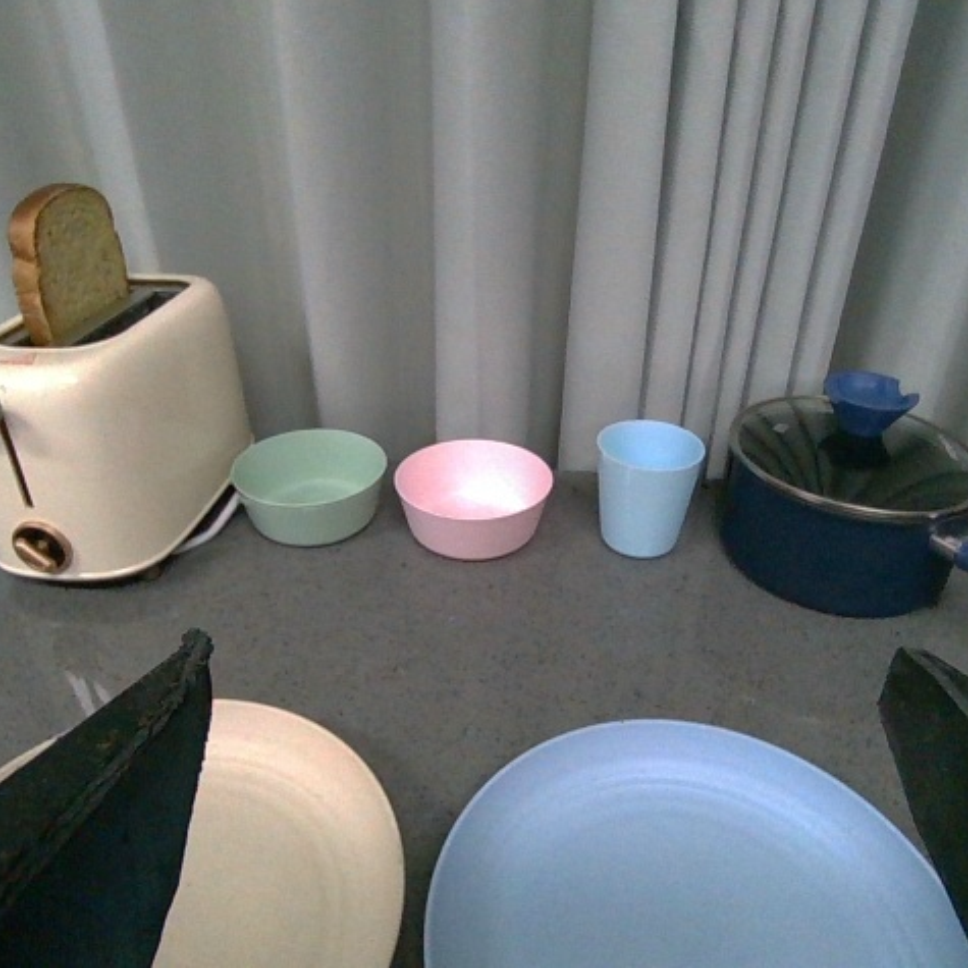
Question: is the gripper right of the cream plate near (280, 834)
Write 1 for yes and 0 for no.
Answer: 1

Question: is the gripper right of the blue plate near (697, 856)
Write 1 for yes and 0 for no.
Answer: 0

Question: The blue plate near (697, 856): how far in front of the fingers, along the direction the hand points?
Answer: Approximately 16.6 centimeters.

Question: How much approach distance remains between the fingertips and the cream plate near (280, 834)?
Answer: 17.2 centimeters or so.

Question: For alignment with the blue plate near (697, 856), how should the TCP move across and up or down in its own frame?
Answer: Move 9.7 centimeters right and 27.0 centimeters down.

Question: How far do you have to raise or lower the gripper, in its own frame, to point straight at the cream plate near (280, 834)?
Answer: Shift 26.2 centimeters down.

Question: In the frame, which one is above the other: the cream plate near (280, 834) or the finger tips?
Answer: In the frame, the finger tips are above the cream plate near (280, 834).

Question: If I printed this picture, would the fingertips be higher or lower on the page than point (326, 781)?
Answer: The fingertips are higher in the picture.

